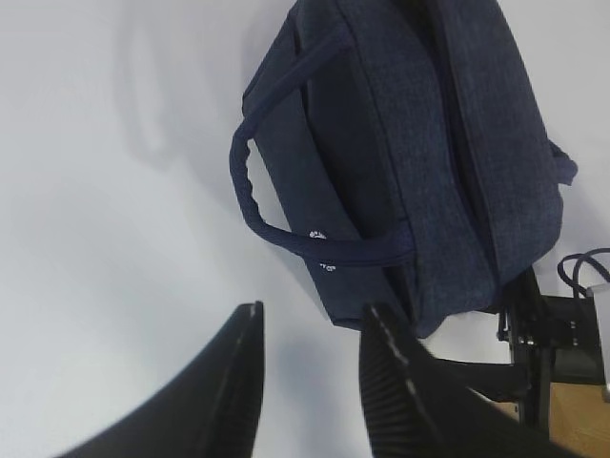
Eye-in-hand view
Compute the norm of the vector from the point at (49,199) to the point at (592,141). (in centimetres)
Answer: It comes to 55.8 cm.
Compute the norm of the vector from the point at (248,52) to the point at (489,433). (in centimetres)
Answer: It comes to 41.5 cm.
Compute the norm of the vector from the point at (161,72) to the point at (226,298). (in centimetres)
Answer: It comes to 20.4 cm.
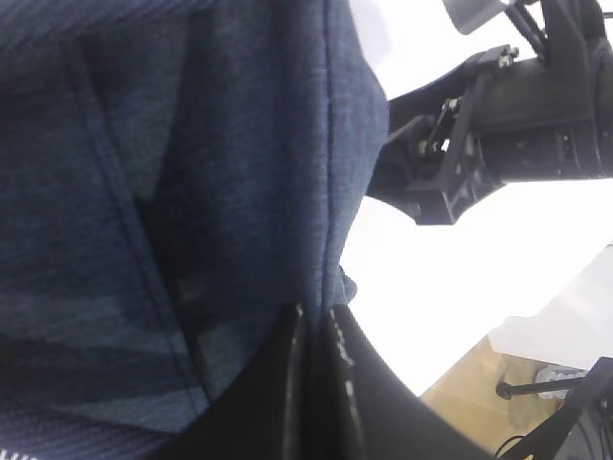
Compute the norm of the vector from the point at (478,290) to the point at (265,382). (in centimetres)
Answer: It comes to 46.6 cm.
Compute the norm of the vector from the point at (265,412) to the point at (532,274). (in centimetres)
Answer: It comes to 56.2 cm.
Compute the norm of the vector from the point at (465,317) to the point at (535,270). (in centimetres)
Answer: It comes to 14.1 cm.
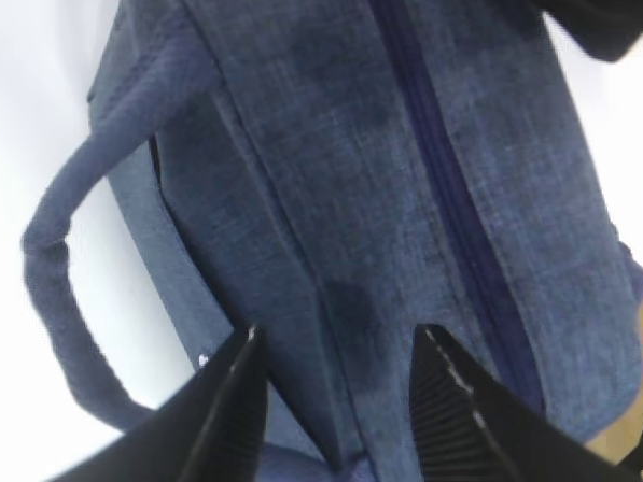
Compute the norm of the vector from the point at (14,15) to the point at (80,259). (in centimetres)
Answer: It comes to 12.6 cm.
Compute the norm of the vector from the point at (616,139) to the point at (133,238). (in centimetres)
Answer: It comes to 38.3 cm.
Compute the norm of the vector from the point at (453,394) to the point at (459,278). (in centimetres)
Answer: It comes to 5.0 cm.
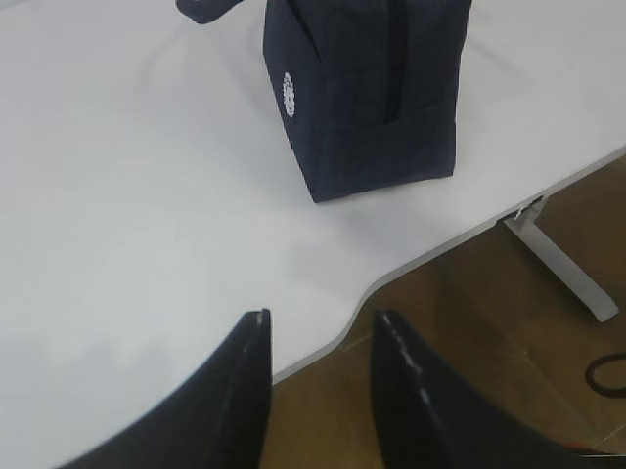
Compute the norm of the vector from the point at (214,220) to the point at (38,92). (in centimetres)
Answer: It comes to 26.9 cm.
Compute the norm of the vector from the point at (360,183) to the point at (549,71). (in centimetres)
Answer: It comes to 25.5 cm.
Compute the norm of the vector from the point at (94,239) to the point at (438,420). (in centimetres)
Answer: It comes to 37.8 cm.
